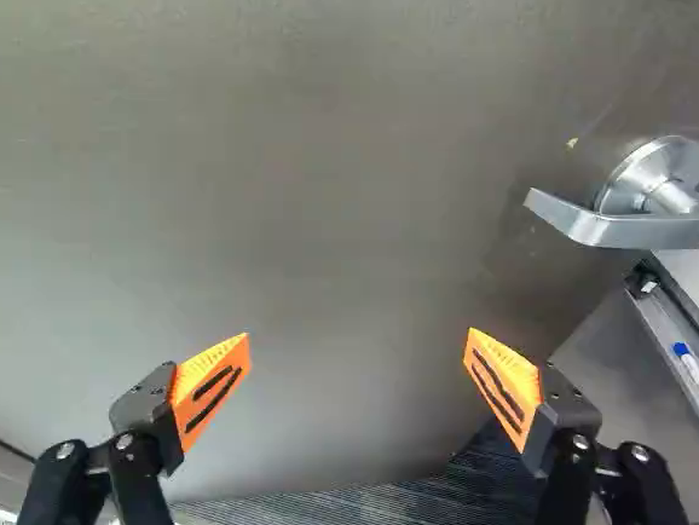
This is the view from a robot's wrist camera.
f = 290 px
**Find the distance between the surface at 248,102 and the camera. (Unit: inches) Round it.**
It's roughly 7 in from the lens.

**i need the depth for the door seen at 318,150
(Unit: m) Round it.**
Maybe 0.19 m.

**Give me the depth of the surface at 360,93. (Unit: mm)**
170 mm.

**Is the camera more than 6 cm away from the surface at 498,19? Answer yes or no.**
Yes

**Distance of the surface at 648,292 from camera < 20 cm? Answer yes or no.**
No

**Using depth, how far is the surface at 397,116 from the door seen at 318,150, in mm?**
It's about 53 mm.

